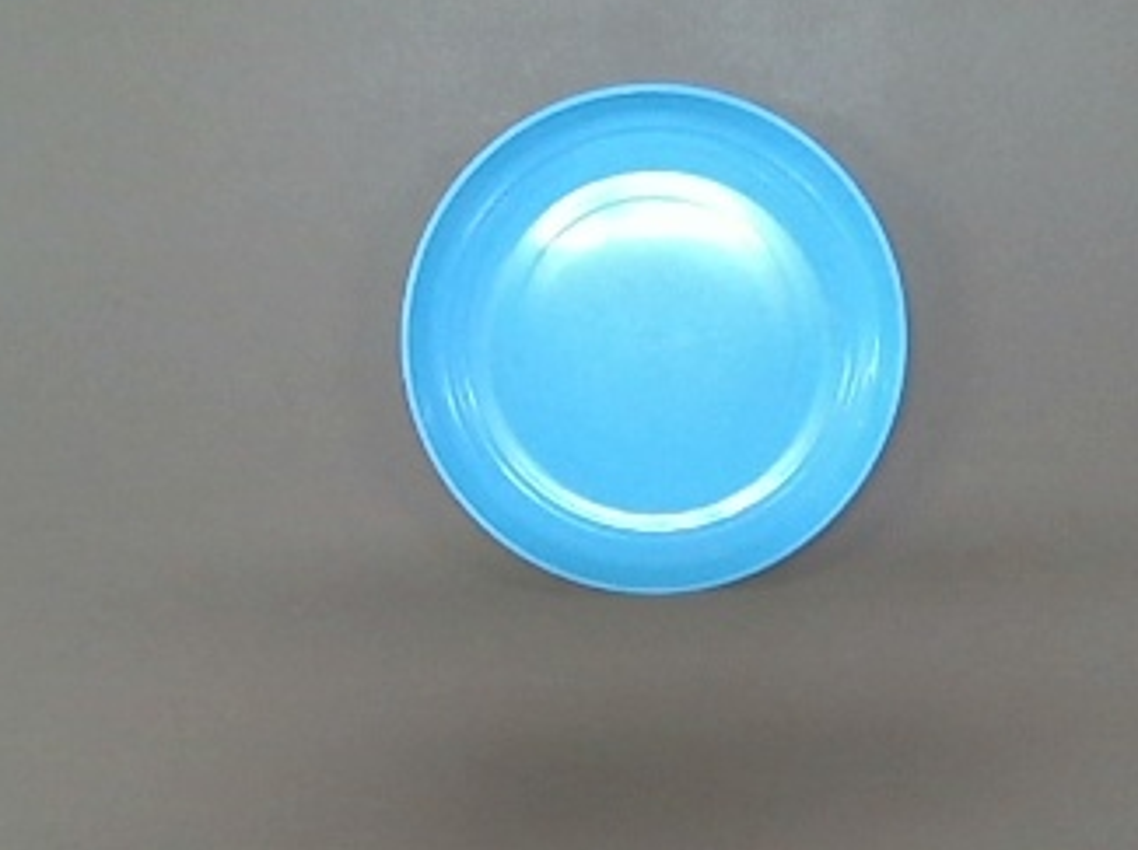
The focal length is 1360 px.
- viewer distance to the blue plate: 545 mm
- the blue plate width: 196 mm
